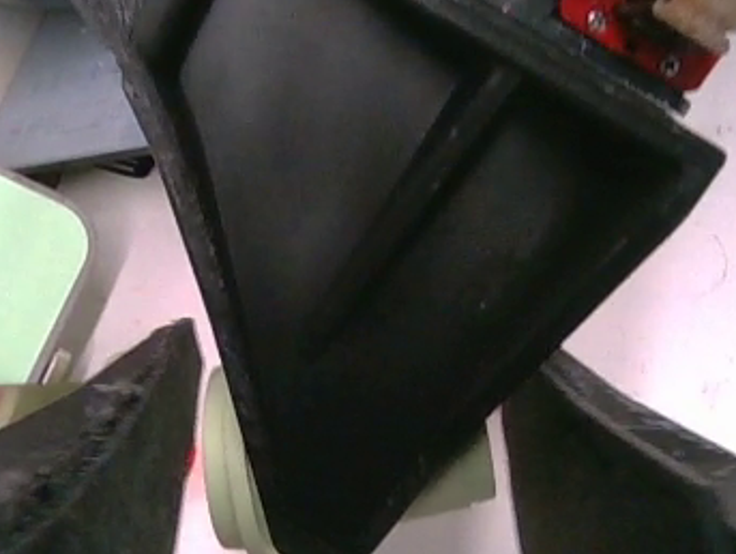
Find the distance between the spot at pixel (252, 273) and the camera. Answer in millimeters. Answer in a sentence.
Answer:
The range from the camera to the spot at pixel (252, 273) is 109 millimeters.
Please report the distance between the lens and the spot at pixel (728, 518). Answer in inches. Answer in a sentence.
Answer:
The spot at pixel (728, 518) is at a depth of 3.1 inches.
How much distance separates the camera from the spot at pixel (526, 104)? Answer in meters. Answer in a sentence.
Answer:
The camera sees the spot at pixel (526, 104) at a depth of 0.099 meters.
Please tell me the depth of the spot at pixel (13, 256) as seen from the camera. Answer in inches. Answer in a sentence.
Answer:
Along the camera's viewing axis, the spot at pixel (13, 256) is 17.3 inches out.
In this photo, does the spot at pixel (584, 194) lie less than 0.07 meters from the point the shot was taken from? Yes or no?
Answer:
no
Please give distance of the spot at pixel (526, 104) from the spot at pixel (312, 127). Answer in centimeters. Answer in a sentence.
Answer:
The distance separating the spot at pixel (526, 104) and the spot at pixel (312, 127) is roughly 2.5 centimeters.
